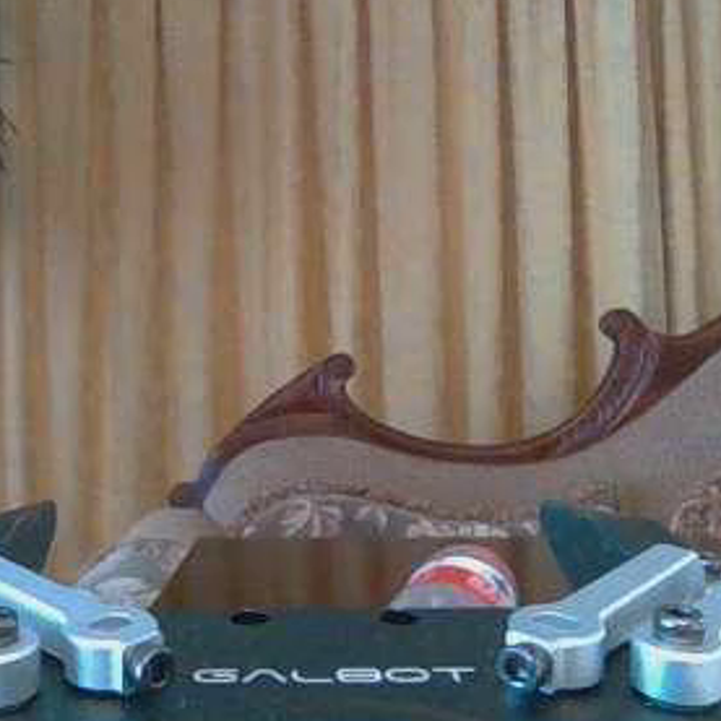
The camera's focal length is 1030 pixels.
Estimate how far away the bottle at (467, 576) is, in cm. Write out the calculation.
Physical size ≈ 5.8 cm
Edge pixels: (409, 576), (514, 576)
Size in pixels = 514 - 409 = 105 px
Distance from the camera = focal length * physical size / size in pixels = 1030 * 5.8 / 105 = 56.9 cm
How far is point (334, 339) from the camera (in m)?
2.569
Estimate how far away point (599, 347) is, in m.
2.447
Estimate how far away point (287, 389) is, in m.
2.060
